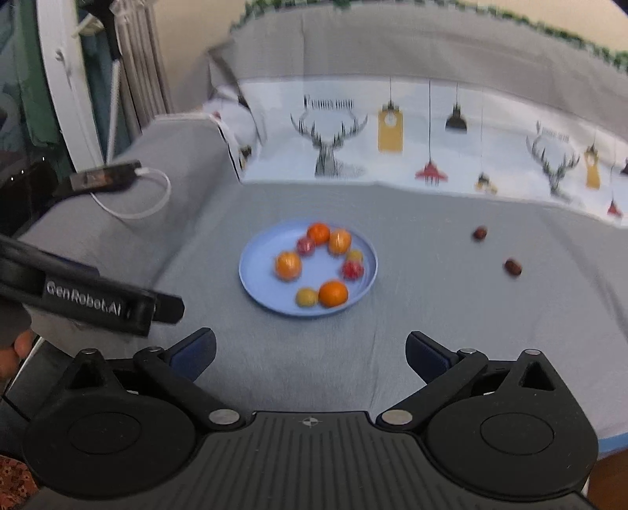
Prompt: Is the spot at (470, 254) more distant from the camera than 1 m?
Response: No

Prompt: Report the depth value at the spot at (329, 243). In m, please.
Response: Roughly 0.461 m from the viewpoint.

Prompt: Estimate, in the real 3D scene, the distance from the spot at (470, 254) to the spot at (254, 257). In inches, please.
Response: I get 14.1 in.

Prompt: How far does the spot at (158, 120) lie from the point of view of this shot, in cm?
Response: About 56.7 cm from the camera.

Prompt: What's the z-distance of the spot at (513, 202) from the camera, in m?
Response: Roughly 0.551 m.

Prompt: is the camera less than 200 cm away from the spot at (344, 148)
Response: Yes

